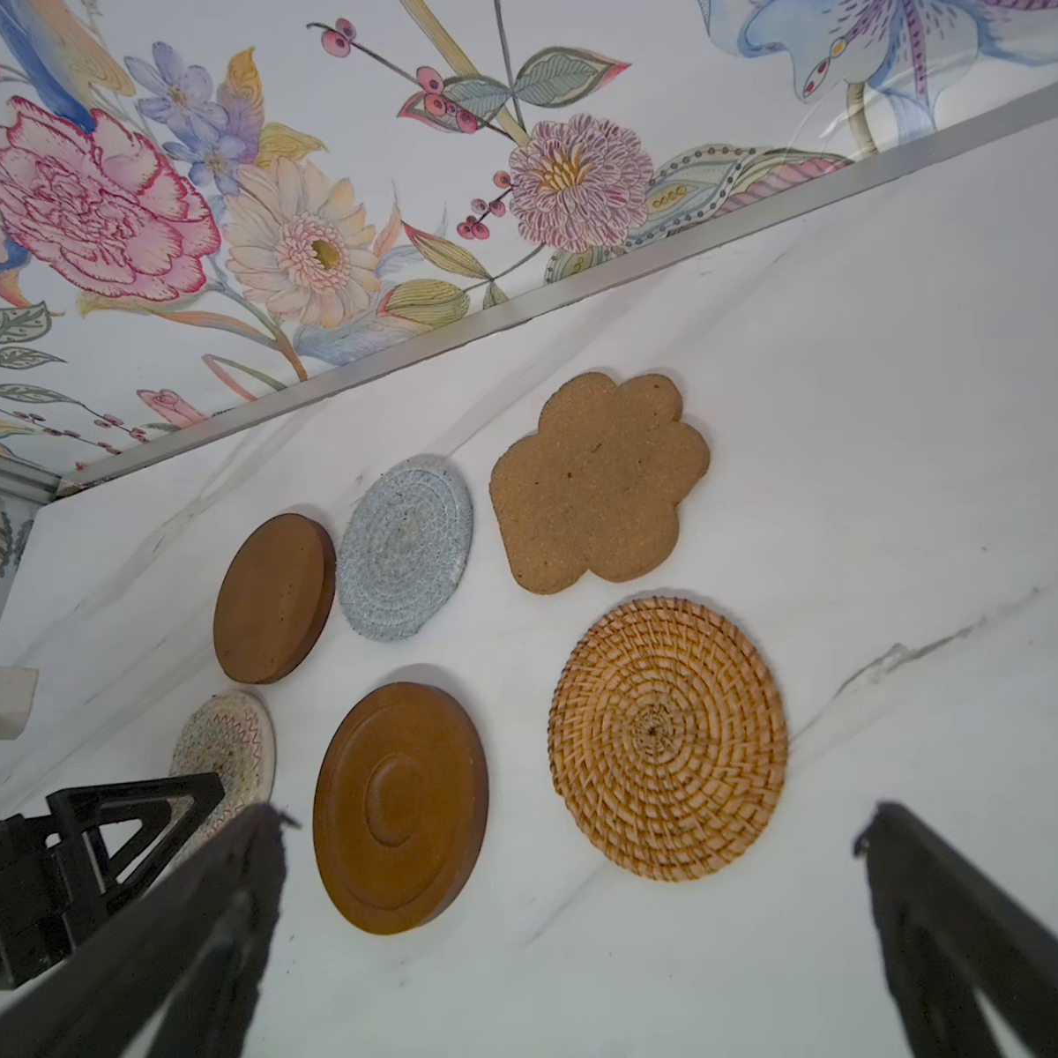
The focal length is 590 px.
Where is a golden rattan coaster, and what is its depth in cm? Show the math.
Location: (668, 733)
Edge pixels: (549, 739), (786, 739)
Apparent size = 786 − 549 = 237 px
Physical size ≈ 10.5 cm
Distance = focal length × physical size / apparent size = 590 × 10.5 / 237 = 26.1 cm
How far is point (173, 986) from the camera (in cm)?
7.2
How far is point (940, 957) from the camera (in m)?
0.078
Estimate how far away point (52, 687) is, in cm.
51.8
